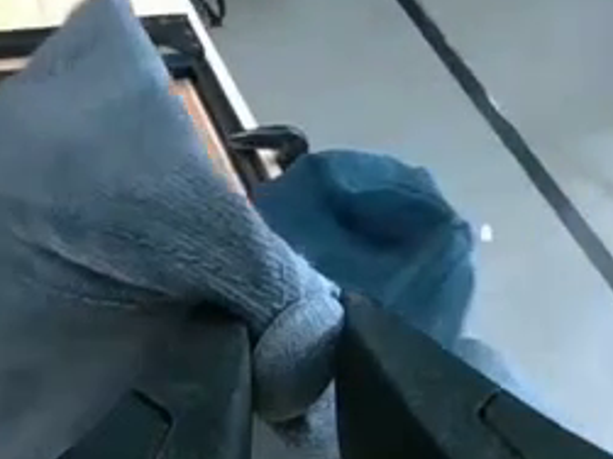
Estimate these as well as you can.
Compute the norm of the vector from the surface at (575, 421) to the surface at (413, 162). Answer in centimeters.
I'd say 74.9 cm.

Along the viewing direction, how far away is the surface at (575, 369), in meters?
Roughly 1.866 m.

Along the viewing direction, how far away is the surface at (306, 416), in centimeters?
The surface at (306, 416) sits about 10.2 cm away.

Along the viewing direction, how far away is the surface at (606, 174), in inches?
The depth is 92.4 in.

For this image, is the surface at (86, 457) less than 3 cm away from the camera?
no

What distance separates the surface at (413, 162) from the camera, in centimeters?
It's 214.3 cm away.

